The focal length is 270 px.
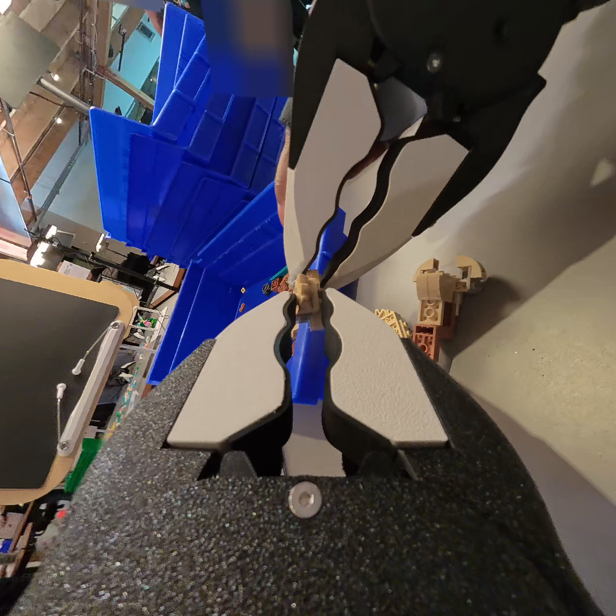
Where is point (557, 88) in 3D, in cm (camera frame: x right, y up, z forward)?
(17.8, 15.5, 19.6)

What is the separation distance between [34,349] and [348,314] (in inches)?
21.83

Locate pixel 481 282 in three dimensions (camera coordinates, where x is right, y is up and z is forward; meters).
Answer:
(0.118, 0.017, 0.184)

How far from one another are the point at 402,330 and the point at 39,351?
54.7 cm

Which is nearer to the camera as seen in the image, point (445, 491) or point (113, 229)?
point (445, 491)

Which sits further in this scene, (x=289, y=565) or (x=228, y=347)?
(x=228, y=347)

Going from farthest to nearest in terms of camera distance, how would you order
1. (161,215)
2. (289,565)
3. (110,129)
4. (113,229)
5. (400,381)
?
(113,229), (161,215), (110,129), (400,381), (289,565)

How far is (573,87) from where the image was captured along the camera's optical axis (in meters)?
0.19

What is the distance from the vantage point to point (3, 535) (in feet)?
10.28

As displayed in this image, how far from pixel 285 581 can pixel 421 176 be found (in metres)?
0.14

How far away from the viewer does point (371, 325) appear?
100 mm

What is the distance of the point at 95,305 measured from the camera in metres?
0.49

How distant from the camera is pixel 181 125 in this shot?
0.31 meters

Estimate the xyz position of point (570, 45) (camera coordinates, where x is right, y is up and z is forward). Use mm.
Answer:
(190, 189, 200)

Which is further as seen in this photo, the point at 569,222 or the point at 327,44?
the point at 569,222

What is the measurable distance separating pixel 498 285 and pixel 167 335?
1.407 feet

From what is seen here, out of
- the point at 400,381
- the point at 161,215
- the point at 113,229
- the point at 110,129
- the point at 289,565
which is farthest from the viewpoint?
the point at 113,229

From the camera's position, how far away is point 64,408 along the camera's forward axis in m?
0.42

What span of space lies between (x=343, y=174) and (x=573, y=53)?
225mm

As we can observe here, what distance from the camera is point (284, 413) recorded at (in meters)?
0.07

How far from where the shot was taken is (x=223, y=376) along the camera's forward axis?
80 millimetres

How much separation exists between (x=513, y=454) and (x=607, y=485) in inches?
4.32

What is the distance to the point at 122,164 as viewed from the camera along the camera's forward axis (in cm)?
33.0
